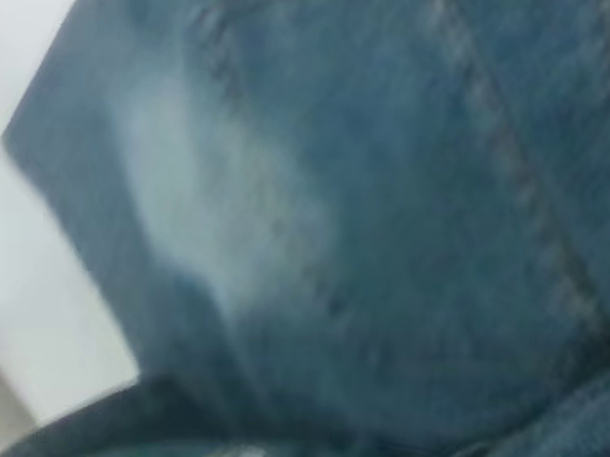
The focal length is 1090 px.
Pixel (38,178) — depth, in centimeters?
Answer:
Somewhere near 46.5 cm.
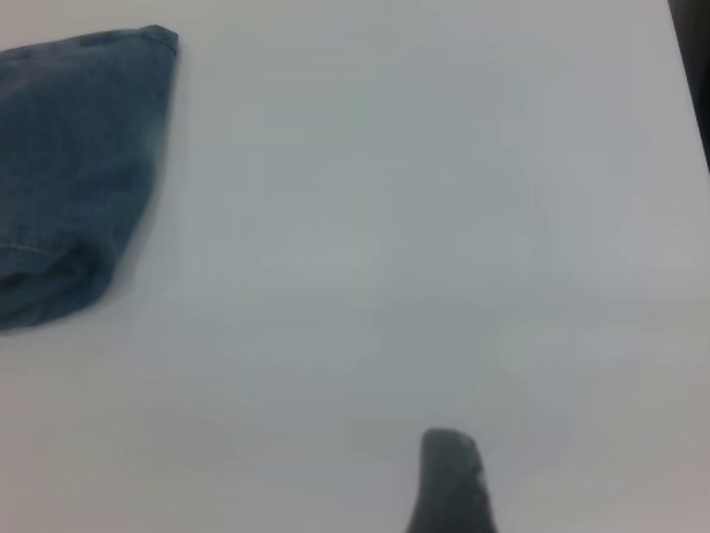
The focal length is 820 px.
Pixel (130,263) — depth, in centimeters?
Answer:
Somewhere near 47.9 cm.
